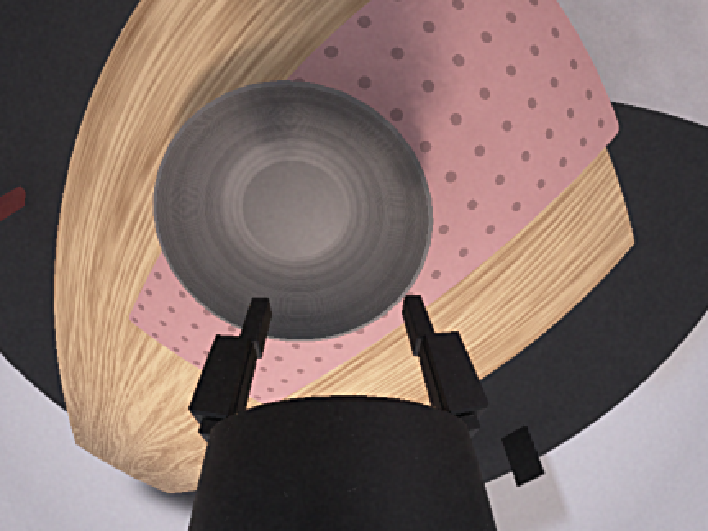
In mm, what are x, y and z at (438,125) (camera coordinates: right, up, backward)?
(60, 97, -182)

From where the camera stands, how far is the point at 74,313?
0.269m

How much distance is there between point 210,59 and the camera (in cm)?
14.7

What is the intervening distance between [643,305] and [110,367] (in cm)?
266.0

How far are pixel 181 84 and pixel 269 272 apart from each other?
6.45 inches

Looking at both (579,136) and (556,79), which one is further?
(579,136)

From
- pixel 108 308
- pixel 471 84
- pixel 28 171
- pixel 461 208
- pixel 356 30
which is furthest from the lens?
pixel 28 171

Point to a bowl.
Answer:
(294, 210)

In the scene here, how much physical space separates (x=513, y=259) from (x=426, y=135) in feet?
0.474

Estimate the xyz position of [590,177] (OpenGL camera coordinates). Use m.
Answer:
(0.225, 0.078, -0.203)

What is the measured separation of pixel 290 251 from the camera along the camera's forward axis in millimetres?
226

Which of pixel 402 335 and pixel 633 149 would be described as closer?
pixel 402 335

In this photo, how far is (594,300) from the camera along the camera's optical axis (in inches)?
48.76

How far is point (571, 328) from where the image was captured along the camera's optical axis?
133.8 centimetres

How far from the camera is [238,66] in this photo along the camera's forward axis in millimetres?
152

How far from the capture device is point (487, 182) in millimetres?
205

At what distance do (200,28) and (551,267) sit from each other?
0.372 m

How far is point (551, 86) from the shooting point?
16.1 cm
